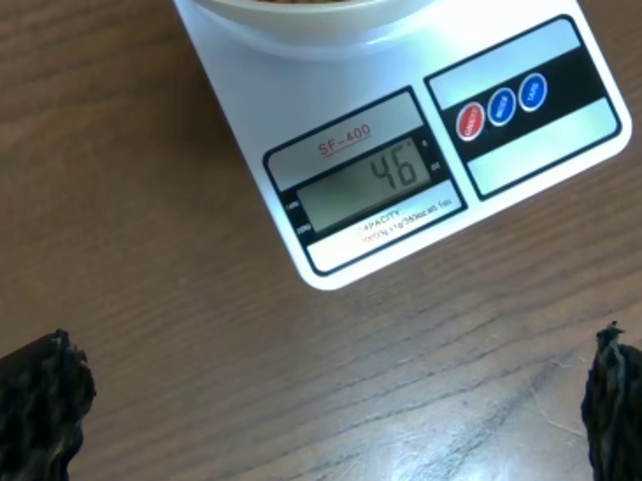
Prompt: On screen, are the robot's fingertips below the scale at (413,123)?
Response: Yes.

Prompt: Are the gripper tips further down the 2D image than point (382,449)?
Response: No.

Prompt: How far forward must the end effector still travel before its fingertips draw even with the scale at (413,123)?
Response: About 147 millimeters along the axis.

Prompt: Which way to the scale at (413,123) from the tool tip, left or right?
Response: Right, that's it.

